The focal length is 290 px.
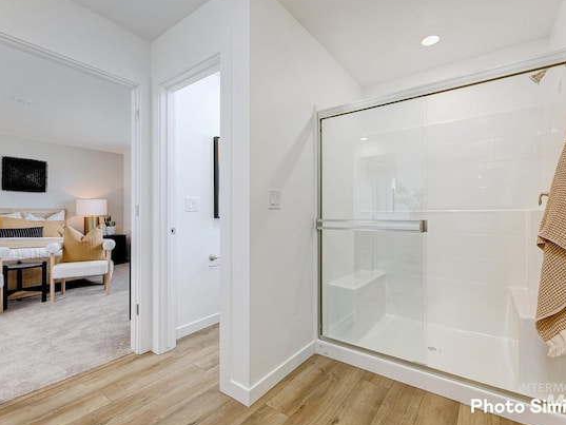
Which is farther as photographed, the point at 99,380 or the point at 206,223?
the point at 206,223

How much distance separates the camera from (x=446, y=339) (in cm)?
228

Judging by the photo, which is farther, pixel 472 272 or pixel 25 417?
pixel 472 272

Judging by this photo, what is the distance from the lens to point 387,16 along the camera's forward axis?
2.02m

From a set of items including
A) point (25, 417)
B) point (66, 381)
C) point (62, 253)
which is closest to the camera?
point (25, 417)

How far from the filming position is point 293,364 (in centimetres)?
197

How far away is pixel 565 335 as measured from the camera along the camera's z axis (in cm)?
120

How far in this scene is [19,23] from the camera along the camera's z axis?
163 cm

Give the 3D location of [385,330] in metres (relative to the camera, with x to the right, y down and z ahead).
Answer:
(0.78, 0.90, 2.20)

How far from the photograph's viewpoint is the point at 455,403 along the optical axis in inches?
63.4

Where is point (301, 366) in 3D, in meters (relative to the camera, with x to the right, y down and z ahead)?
(0.13, 1.07, 2.02)

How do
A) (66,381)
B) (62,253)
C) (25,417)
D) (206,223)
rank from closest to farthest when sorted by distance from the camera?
(25,417) < (66,381) < (206,223) < (62,253)

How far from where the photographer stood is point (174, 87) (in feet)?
7.15

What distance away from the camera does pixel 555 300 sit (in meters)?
1.21

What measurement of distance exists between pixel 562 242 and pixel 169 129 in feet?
7.93

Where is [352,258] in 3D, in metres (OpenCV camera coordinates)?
(0.56, 0.37, 2.31)

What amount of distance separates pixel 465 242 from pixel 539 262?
536 mm

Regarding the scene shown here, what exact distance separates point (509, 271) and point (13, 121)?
648 cm

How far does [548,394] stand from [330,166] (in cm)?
181

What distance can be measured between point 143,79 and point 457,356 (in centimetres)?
307

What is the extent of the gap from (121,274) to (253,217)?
179 inches

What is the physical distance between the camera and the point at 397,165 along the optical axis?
2108mm

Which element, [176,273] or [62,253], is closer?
[176,273]
